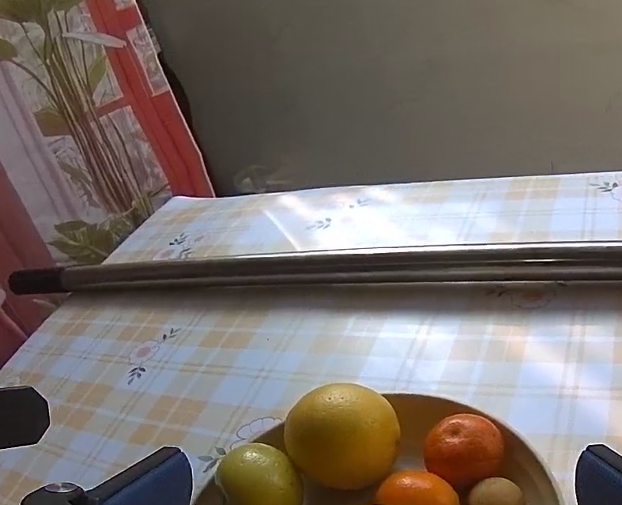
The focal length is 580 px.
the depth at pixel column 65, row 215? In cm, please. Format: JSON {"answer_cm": 101.6}
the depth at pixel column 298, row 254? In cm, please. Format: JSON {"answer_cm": 50.6}
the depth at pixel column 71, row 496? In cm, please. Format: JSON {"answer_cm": 8.9}
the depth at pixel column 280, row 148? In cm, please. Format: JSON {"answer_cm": 190.4}
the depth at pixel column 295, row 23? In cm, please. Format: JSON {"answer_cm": 164.0}
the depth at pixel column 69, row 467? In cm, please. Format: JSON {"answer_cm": 41.2}
